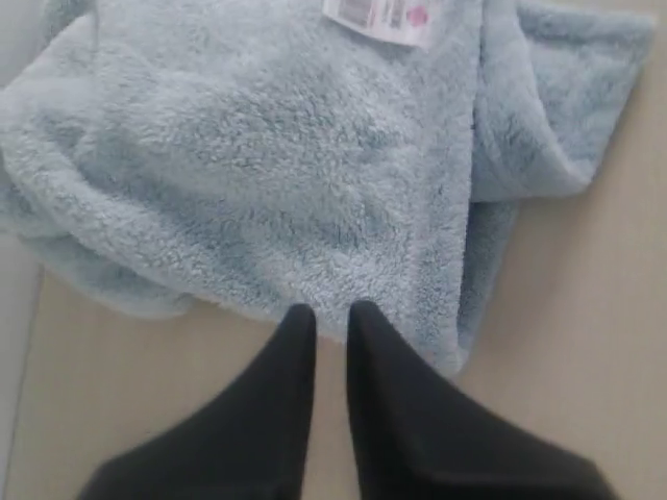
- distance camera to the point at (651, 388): 177 mm
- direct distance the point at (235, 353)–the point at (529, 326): 133 mm
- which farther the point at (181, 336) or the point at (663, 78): the point at (181, 336)
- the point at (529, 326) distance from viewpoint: 195 mm
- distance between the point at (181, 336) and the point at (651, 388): 201 mm
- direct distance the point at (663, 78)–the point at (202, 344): 225 mm
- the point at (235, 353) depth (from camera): 245 mm
